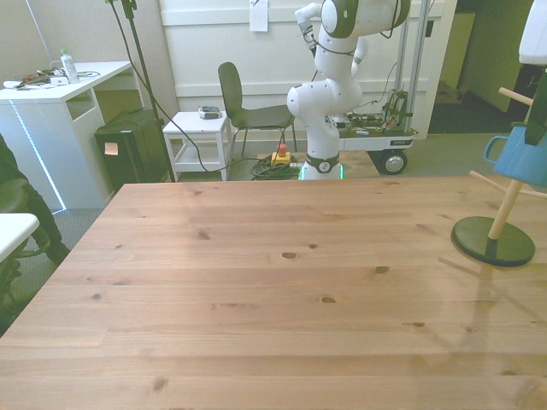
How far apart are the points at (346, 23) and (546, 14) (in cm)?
45.1
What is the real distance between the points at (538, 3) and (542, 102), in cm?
13.0
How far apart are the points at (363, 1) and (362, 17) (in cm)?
3.1
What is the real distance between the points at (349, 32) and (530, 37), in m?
0.46
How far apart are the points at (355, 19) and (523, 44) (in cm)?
44.0
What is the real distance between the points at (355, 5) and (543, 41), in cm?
45.1
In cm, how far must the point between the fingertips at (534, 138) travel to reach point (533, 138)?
0.9
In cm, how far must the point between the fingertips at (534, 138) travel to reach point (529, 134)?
1.2
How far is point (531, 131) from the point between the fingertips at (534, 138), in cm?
1.5
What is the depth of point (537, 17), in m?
0.38
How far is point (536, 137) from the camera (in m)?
0.47
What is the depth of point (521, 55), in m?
0.39
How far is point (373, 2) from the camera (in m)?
0.74
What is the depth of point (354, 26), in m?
0.76
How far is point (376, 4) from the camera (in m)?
0.75
